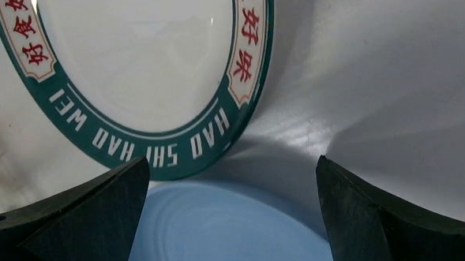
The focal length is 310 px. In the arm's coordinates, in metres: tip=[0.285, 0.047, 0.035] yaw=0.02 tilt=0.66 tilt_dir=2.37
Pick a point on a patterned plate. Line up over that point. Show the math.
Patterned plate: at (133, 41)
Going straight down, the gripper lands at: (256, 142)
Gap right in the picture ≈ -0.078 m
Gap up in the picture ≈ 0.050 m
Picture right, in the arm's axes = (cos(yaw), sin(yaw)) = (cos(0.02), sin(0.02)) = (1.000, 0.020)
Picture up, in the arm's axes = (-sin(yaw), cos(yaw)) = (-0.020, 1.000)
Move = gap right · picture right + gap up · picture up = -0.078 · (1.000, 0.020) + 0.050 · (-0.020, 1.000) = (-0.079, 0.048) m
Target = tip + move = (0.285, 0.047) + (-0.079, 0.048) = (0.206, 0.095) m
Distance to move = √((-0.079)² + 0.048²) = 0.092 m
Lined up already (within 0.02 m)? 0.092 ≥ 0.02, so no
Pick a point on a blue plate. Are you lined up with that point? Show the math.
Blue plate: at (236, 255)
Going straight down, the gripper lands at: (256, 142)
Gap right in the picture ≈ -0.012 m
Gap up in the picture ≈ -0.086 m
Picture right, in the arm's axes = (cos(yaw), sin(yaw)) = (cos(0.02), sin(0.02)) = (1.000, 0.020)
Picture up, in the arm's axes = (-sin(yaw), cos(yaw)) = (-0.020, 1.000)
Move = gap right · picture right + gap up · picture up = -0.012 · (1.000, 0.020) + (-0.086) · (-0.020, 1.000) = (-0.010, -0.086) m
Target = tip + move = (0.285, 0.047) + (-0.010, -0.086) = (0.275, -0.039) m
Distance to move = √((-0.010)² + (-0.086)²) = 0.087 m
Lined up (within 0.02 m)? 0.087 ≥ 0.02, so no
